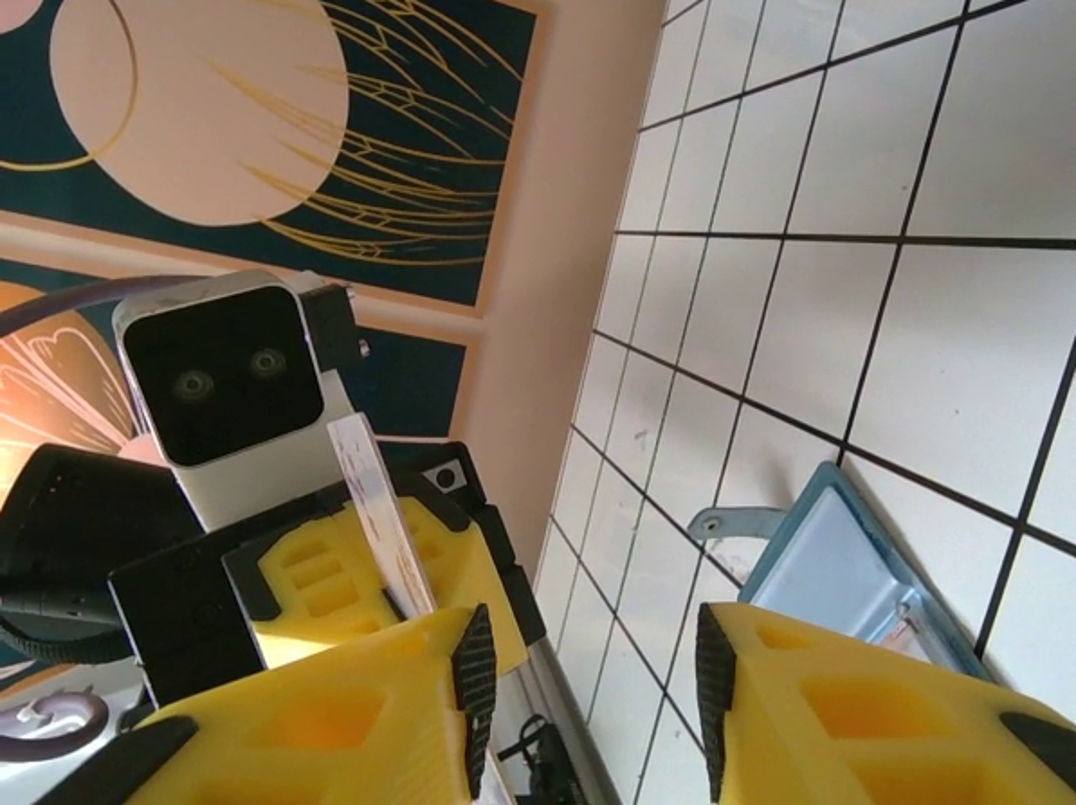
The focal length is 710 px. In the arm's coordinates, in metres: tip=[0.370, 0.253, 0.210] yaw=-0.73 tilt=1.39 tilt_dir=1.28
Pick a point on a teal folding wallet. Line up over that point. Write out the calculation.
Teal folding wallet: pixel (840, 562)
Where the gripper would land: right of the picture
Offset right in the picture ≈ -0.155 m
Offset up in the picture ≈ 0.096 m
Picture right, in the arm's axes = (cos(yaw), sin(yaw)) = (cos(-0.73), sin(-0.73)) = (0.745, -0.667)
Picture up, in the arm's axes = (-sin(yaw), cos(yaw)) = (0.667, 0.745)
Move = offset right × picture right + offset up × picture up = -0.155 × (0.745, -0.667) + 0.096 × (0.667, 0.745) = (-0.051, 0.175) m
Goal = tip + move = (0.370, 0.253) + (-0.051, 0.175) = (0.319, 0.428) m
Length of the move = √((-0.051)² + 0.175²) = 0.182 m
Lined up already (within 0.02 m)? 0.182 ≥ 0.02, so no
